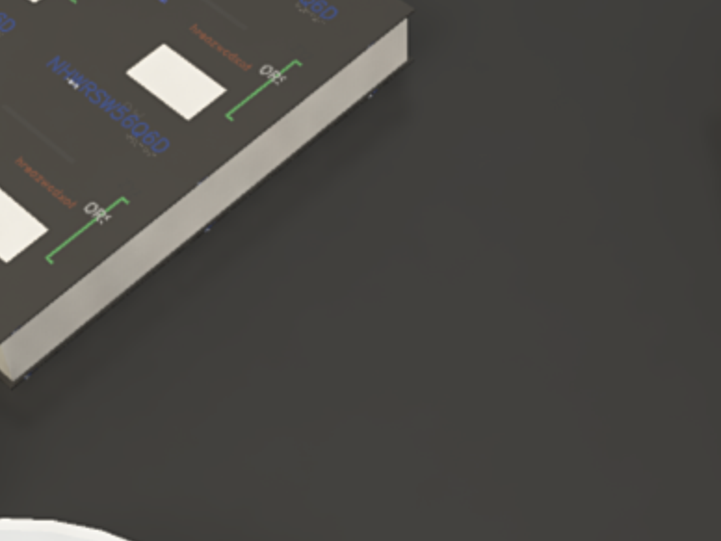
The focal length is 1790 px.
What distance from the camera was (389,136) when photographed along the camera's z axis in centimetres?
58.6

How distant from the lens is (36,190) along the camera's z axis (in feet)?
1.784

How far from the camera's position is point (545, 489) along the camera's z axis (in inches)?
20.12

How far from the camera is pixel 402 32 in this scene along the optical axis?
59.0 cm

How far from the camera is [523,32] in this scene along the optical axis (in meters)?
0.611

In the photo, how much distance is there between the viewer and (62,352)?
1.770ft
